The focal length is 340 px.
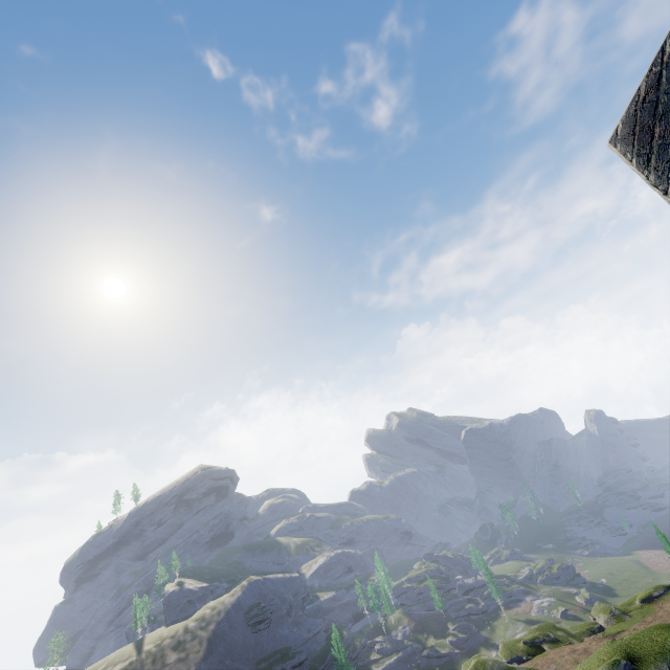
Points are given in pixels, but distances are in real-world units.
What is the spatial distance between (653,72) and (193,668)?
362ft

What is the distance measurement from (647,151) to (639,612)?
7276 cm

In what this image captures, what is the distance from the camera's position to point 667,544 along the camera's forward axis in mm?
76938

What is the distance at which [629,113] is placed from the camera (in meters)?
3.55

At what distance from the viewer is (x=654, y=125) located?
11.1 feet

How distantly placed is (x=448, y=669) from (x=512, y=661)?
1978 inches

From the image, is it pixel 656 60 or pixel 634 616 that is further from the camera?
pixel 634 616

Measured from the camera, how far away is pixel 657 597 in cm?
4953

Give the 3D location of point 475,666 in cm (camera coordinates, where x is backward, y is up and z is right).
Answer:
(-3088, -3054, 1298)

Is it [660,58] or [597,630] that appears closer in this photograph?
[660,58]

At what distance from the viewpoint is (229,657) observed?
79500mm

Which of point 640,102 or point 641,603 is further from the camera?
point 641,603

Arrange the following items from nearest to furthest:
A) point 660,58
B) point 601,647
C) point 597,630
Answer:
point 660,58 < point 601,647 < point 597,630

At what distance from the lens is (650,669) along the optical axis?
2375 cm

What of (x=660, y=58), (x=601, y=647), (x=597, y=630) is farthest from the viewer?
(x=597, y=630)

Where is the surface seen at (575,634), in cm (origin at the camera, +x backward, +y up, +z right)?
(-4619, -4135, 3313)

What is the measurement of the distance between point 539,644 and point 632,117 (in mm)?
64702

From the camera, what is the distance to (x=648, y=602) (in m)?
49.2

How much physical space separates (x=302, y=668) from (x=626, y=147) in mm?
110764

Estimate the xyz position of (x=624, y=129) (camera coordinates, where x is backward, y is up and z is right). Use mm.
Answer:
(-3611, 2218, 3120)

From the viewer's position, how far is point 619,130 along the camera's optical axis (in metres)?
3.65

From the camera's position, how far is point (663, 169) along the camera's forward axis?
11.1ft

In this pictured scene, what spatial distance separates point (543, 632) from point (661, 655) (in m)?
29.2
